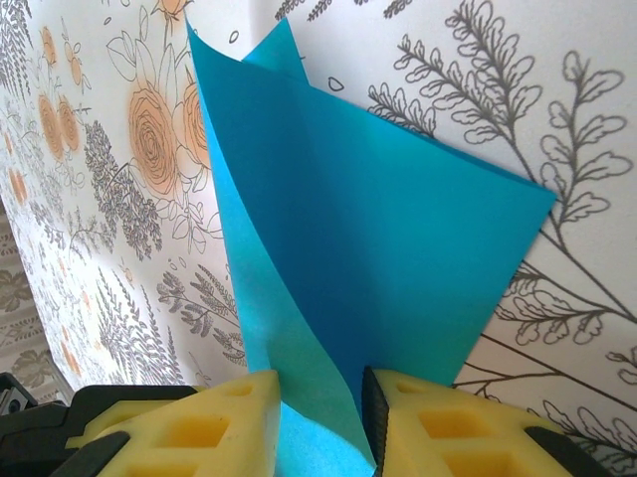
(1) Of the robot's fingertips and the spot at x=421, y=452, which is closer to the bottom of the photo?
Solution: The spot at x=421, y=452.
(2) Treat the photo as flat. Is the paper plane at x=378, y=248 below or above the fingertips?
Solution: Above.
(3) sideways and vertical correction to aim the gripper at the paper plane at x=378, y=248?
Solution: Right by 1.0 cm, up by 3.7 cm.
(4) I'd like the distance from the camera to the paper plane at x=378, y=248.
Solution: 7.7 cm.
